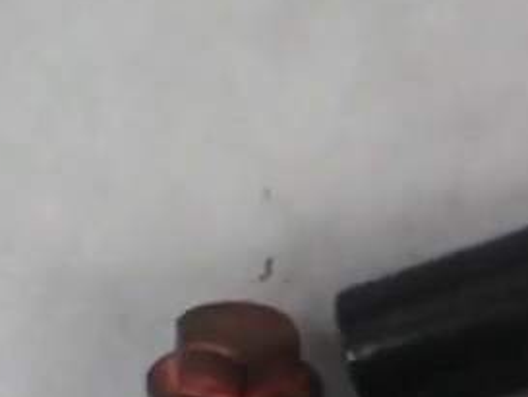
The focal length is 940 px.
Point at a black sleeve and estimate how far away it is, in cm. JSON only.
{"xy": [505, 312], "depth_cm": 10.3}
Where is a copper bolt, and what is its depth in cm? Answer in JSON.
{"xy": [233, 368], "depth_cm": 9.9}
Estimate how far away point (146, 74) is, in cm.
12.3
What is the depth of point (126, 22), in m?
0.12
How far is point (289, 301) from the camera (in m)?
0.12
